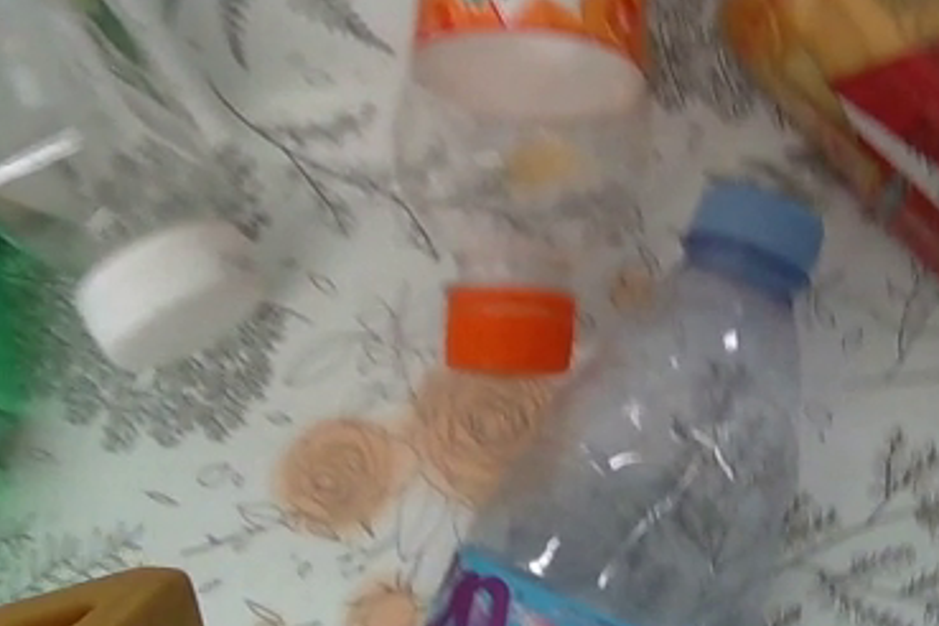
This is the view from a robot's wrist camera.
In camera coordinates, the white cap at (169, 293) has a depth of 0.222 m.
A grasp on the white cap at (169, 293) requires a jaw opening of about 0.039 m.
